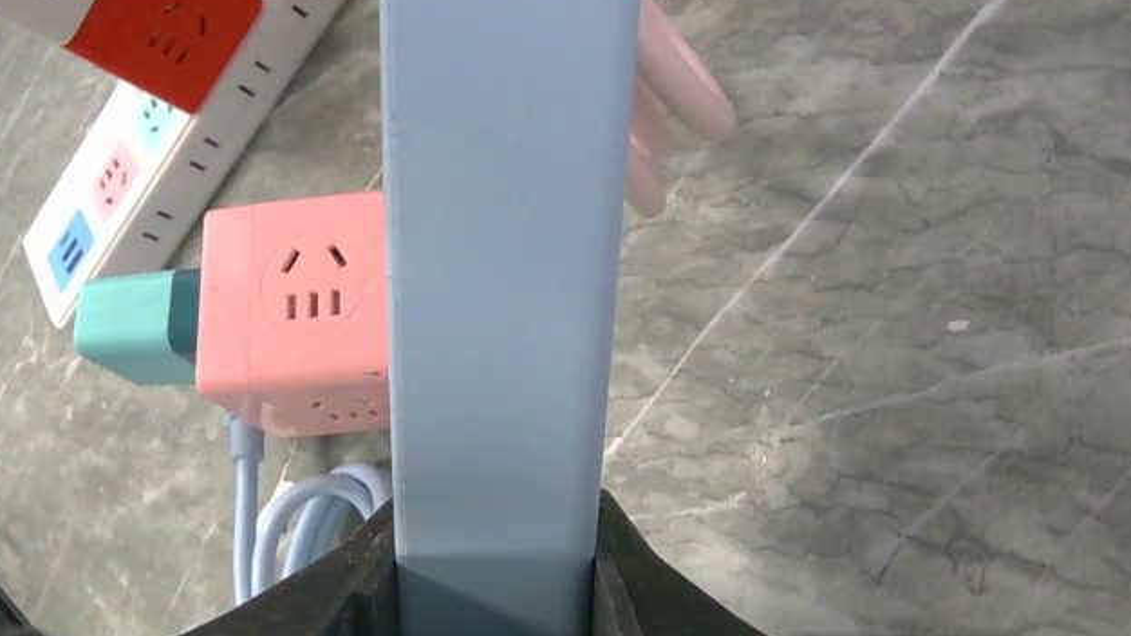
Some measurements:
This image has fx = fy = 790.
Input: If I flick the teal plug sideways toward whichever left-or-right border of the image is closest, does it go left or right?
Output: Left.
Input: If the camera swivels sideways, in which direction, right or left, is the teal plug lost before it is ever centred?
Output: Right.
Input: In a depth image where larger numbers mean farther from the camera, which would have the smaller value, the teal plug or the light blue socket block @ [508, 47]?
Output: The light blue socket block.
